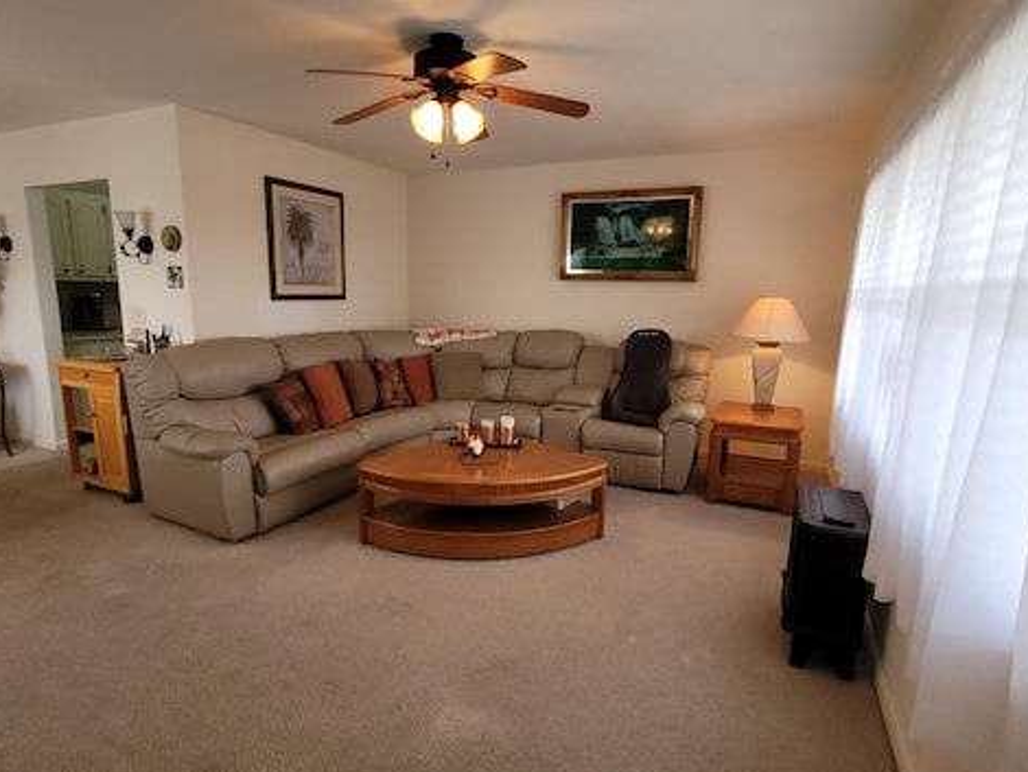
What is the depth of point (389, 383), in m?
4.480
